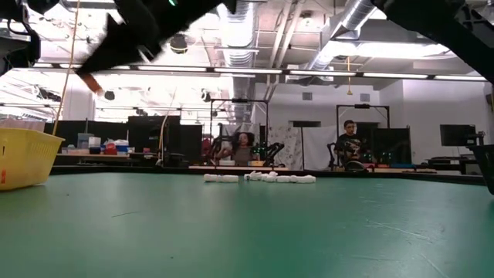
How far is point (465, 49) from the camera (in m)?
0.367
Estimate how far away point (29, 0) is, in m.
0.440
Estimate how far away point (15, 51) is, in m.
0.529
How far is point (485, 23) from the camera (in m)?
0.348
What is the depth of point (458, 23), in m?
0.346
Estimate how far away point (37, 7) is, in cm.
44.9
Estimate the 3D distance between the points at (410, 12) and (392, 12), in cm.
2.5
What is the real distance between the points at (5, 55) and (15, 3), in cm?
12.2
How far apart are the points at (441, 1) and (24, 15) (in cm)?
78.7
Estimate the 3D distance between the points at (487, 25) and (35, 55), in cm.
86.2
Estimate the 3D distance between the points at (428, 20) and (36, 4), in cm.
64.3
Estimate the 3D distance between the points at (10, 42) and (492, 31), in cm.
87.2
